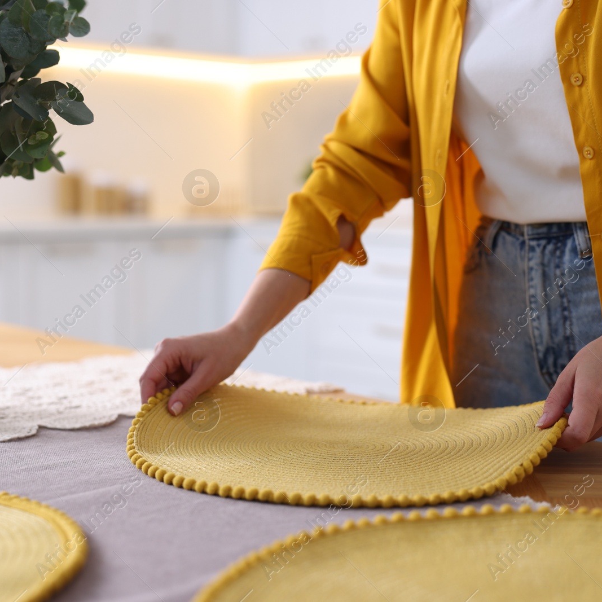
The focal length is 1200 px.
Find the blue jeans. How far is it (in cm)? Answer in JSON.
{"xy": [524, 312], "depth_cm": 127.4}
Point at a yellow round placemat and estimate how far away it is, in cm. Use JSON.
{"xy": [336, 449], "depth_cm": 100.6}
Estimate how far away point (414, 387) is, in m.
1.421
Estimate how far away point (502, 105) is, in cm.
126.7
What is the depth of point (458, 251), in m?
1.396
